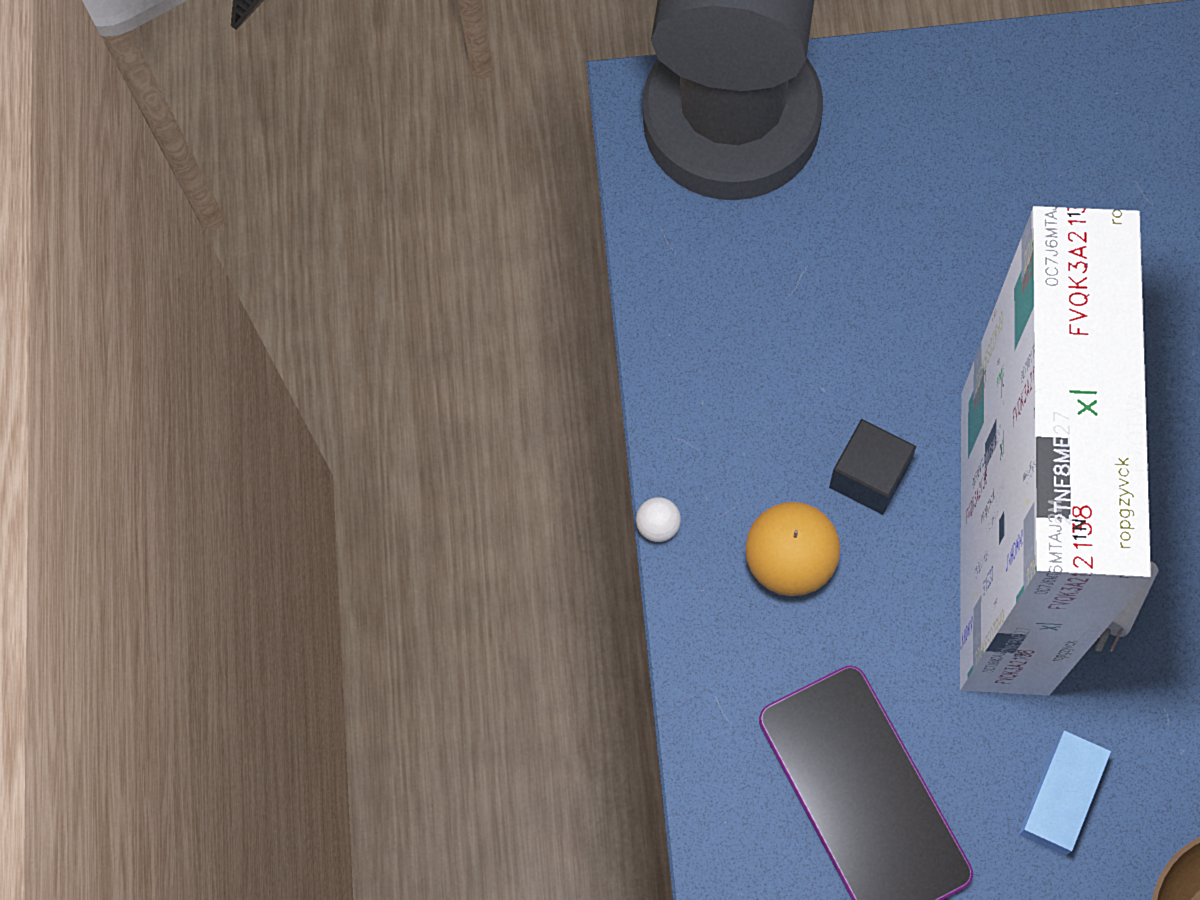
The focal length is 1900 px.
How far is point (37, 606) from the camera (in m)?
1.035
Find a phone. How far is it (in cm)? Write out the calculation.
Pixel: (864, 791)
Edges: (812, 825), (917, 769)
Span in pixels = √((917 − 812)² + (825 − 769)²) = 119 px
Actual span ≈ 7.4 cm
Distance from the camera = focal length × actual span ÷ span in pixels = 1900 × 7.4 ÷ 119 = 118.2 cm
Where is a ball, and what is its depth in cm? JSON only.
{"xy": [658, 519], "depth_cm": 122.2}
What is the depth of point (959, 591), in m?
1.227
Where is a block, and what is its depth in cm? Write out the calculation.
Pixel: (1064, 793)
Edges: (1044, 845), (1086, 740)
Span in pixels = √((1086 − 1044)² + (845 − 740)²) = 113 px
Actual span ≈ 7.0 cm
Distance from the camera = focal length × actual span ÷ span in pixels = 1900 × 7.0 ÷ 113 = 117.7 cm
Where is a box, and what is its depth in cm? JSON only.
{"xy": [1054, 454], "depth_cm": 96.5}
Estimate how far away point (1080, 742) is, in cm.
117.0
